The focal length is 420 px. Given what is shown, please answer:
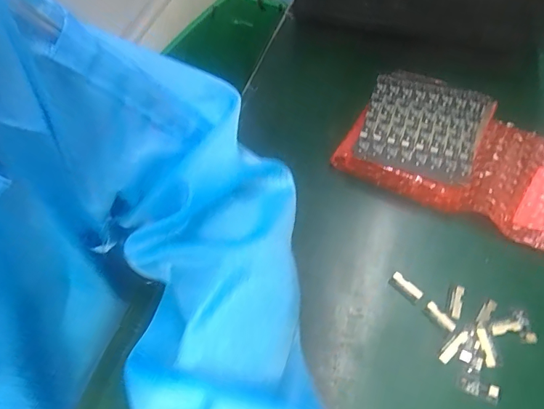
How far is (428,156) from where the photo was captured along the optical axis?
35.1 centimetres

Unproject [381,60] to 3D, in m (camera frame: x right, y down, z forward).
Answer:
(0.116, -0.153, 0.444)

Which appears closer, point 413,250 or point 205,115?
point 205,115

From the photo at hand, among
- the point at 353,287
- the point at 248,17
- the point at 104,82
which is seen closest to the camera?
the point at 104,82

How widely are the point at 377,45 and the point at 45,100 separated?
1.109 ft

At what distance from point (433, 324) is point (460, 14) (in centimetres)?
28.1

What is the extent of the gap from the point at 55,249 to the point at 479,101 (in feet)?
1.191

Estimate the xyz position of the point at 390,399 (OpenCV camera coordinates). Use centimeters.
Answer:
(7.7, 12.7, 27.4)

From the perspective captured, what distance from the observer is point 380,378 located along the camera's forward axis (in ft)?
0.924

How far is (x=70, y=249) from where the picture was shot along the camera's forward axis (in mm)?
266

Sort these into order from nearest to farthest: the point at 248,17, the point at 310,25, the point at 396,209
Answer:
the point at 396,209 → the point at 310,25 → the point at 248,17

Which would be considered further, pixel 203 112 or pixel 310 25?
pixel 310 25

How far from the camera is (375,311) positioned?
1.010 ft

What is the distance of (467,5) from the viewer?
0.379 meters

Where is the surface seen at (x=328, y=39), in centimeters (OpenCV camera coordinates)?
(6.0, -17.5, 44.5)

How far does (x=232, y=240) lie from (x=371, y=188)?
0.163m

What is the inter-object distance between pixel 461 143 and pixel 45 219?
31.8 cm

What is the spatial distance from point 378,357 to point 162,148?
0.658ft

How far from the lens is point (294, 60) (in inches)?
18.46

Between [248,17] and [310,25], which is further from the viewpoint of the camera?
[248,17]

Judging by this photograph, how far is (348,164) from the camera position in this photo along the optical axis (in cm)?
37.1

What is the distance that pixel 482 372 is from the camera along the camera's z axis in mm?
279

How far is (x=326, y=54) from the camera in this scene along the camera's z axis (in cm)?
45.6
